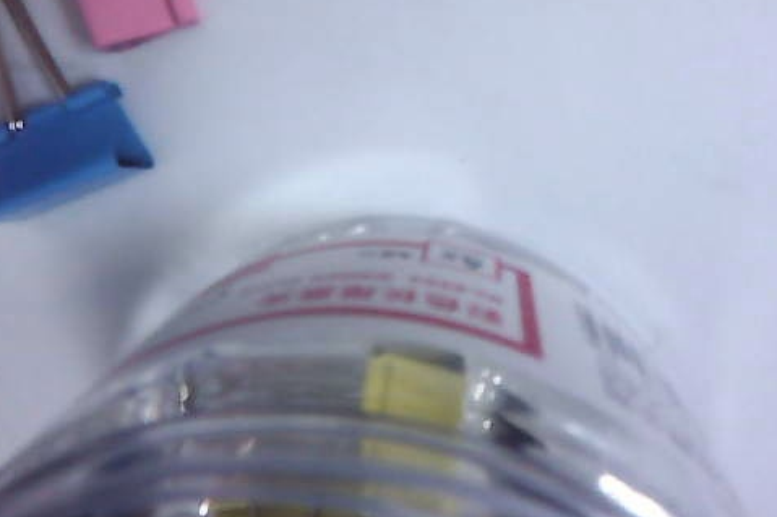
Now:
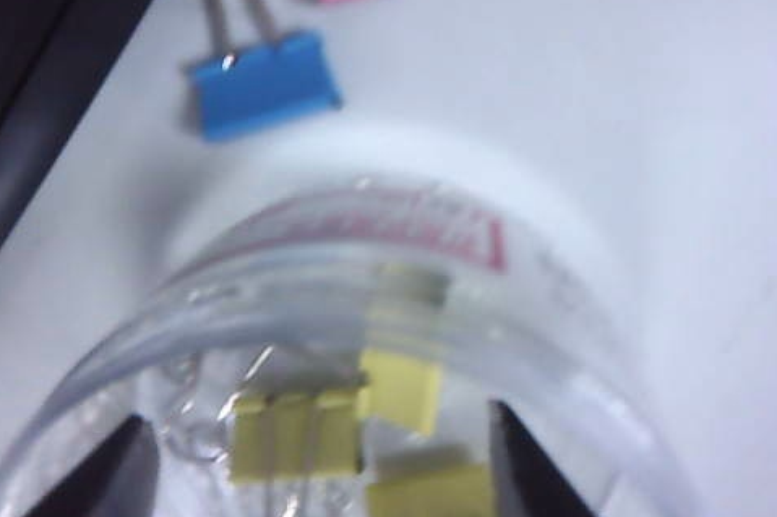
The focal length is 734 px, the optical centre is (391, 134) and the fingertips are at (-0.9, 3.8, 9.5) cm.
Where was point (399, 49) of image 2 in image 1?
[211, 94]
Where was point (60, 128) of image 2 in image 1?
out of view
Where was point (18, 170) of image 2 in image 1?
out of view
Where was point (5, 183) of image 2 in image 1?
out of view
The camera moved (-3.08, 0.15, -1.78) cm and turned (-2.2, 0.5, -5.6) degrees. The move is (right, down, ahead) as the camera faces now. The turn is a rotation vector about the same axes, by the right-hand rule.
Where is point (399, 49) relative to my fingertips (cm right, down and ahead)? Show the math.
Match in image 1: (211, 94)
Lens distortion: small
Without the rotation = (211, 94) rotated by (2.2, -0.5, 5.6) degrees = (210, 48)
Shift in x = 210 − 399 = -189 px
Pixels from centre = 210 − 391 = -181 px
Depth = (focal length × move right − pixels from centre × move ahead) ÷ shift = (734 × (-3.08) − (-181) × (-1.78)) ÷ (-189) = (-2260.72 − 322.18) ÷ (-189) = -2582.9 ÷ (-189) = 13.7 cm
Right of the camera = (x − centre x) × depth ÷ focal length = (399 − 391) × 13.7 ÷ 734 = 0.1 cm
Down from the camera = (y − centre y) × depth ÷ focal length = (49 − 134) × 13.7 ÷ 734 = -1.6 cm
Offset = (right, down, depth) − fingertips = (0.1, -1.6, 13.7) − (-0.9, 3.8, 9.5) = (1.0, -5.4, 4.2) cm
Between the fingers? no
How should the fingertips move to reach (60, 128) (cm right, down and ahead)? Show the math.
Match in image 1: out of view, so can't triangulate
Depth ≈ 13.3 cm
Right of the camera = (x − centre x) × depth ÷ focal length = (60 − 391) × 13.3 ÷ 734 = -6.0 cm
Down from the camera = (y − centre y) × depth ÷ focal length = (128 − 134) × 13.3 ÷ 734 = -0.1 cm
Offset = (right, down, depth) − fingertips = (-6.0, -0.1, 13.3) − (-0.9, 3.8, 9.5) = (-5.1, -3.9, 3.8) cm
Between the fingers? no
